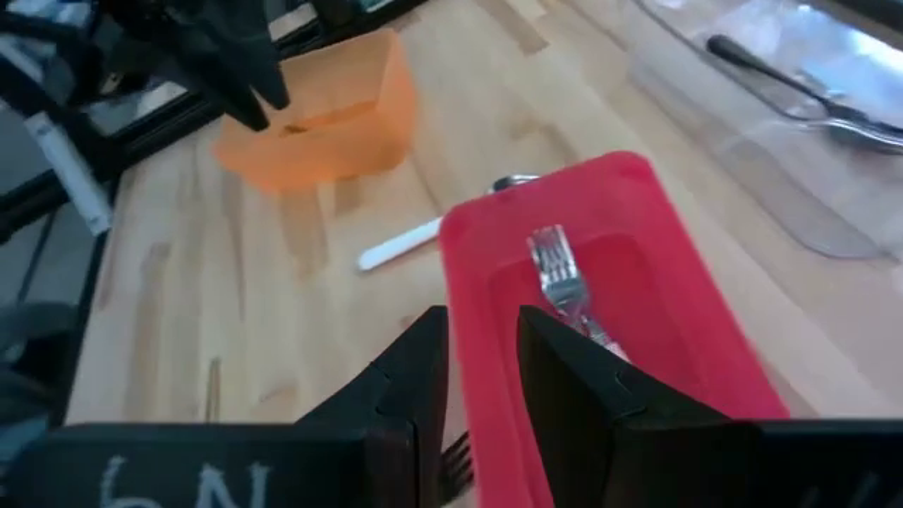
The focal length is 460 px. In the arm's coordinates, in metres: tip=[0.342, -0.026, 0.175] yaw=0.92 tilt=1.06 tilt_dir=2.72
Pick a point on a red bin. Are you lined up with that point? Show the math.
Red bin: pixel (493, 305)
Spot straight below the gripper: (596, 476)
Offset right in the picture ~ -0.048 m
Offset up in the picture ~ 0.108 m
Picture right, in the arm's axes = (cos(yaw), sin(yaw)) = (cos(0.92), sin(0.92)) = (0.606, 0.796)
Picture up, in the arm's axes = (-sin(yaw), cos(yaw)) = (-0.796, 0.606)
Move = offset right * picture right + offset up * picture up = -0.048 * (0.606, 0.796) + 0.108 * (-0.796, 0.606) = (-0.115, 0.027) m
Goal = tip + move = (0.342, -0.026) + (-0.115, 0.027) = (0.227, 0.001) m
Length of the move = sqrt((-0.115)**2 + 0.027**2) = 0.118 m
Lined up (within 0.02 m)? 0.118 >= 0.02, so no
